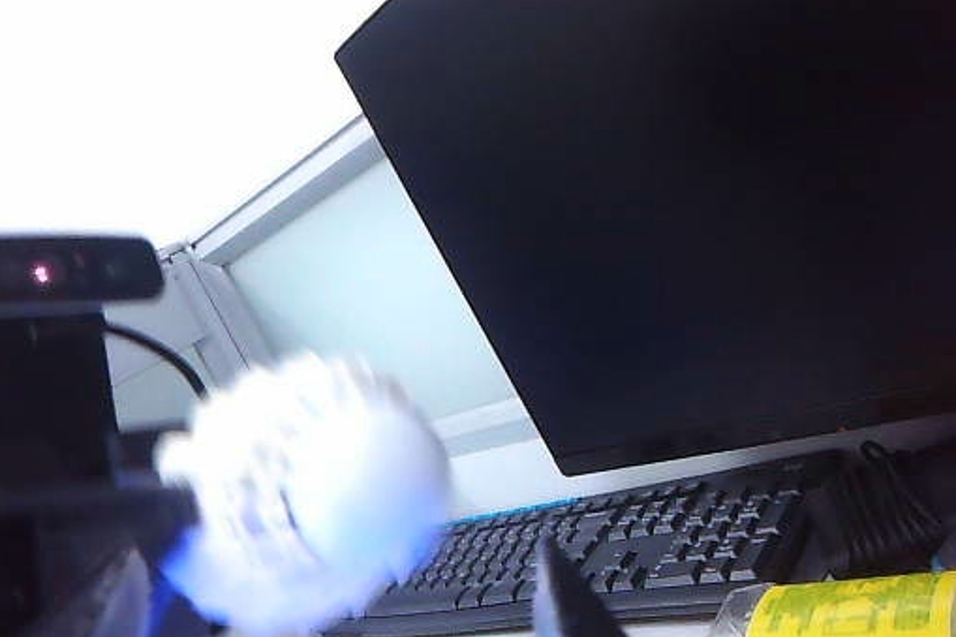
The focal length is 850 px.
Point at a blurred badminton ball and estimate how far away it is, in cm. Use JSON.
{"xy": [305, 491], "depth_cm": 16.9}
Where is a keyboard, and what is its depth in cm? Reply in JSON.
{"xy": [641, 547], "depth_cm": 54.0}
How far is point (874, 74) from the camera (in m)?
0.358
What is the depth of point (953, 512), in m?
0.410
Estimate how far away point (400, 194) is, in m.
0.736
